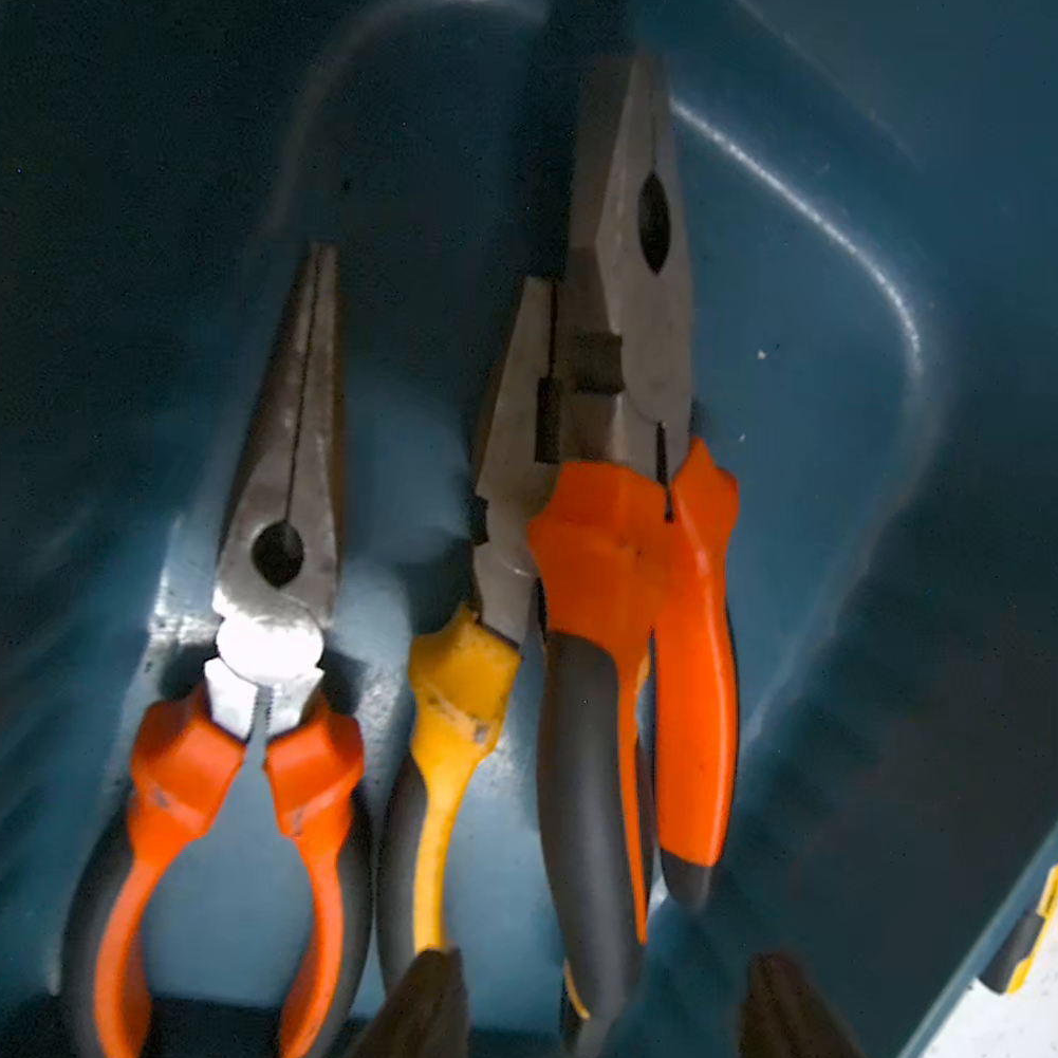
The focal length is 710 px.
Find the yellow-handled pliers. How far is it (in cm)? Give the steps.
Pixel: (459, 660)
Edges: (382, 970), (551, 338)
Size in pixels = √((551 − 382)² + (970 − 338)²) = 654 px
True size ≈ 12.1 cm
Depth = focal length × true size / size in pixels = 710 × 12.1 / 654 = 13.1 cm
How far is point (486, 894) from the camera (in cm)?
17.1
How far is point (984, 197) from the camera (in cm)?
11.5
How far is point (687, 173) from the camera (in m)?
0.126
